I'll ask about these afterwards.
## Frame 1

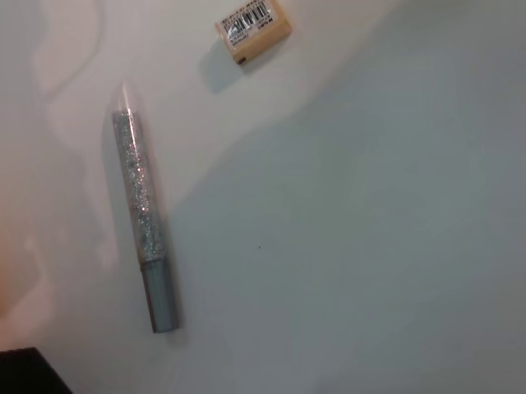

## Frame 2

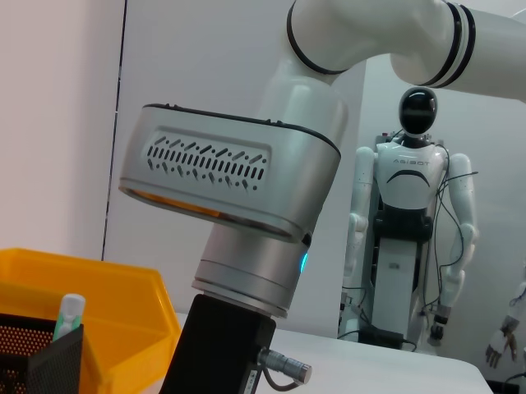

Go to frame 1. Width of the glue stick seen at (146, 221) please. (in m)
about 0.014 m
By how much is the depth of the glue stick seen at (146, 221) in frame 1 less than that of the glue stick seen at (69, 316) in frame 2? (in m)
0.098 m
